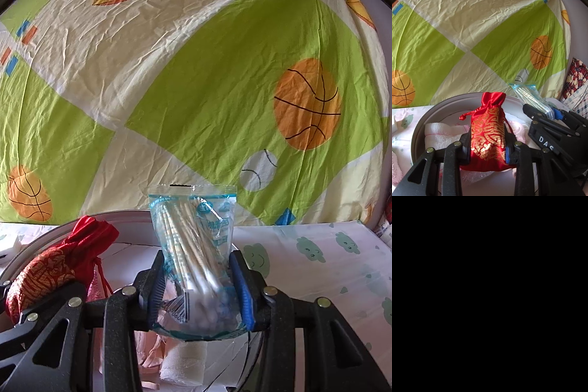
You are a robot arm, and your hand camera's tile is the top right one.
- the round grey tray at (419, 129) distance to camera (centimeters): 12.3
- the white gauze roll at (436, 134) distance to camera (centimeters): 13.1
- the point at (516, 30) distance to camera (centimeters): 24.7
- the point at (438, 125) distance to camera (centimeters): 14.3
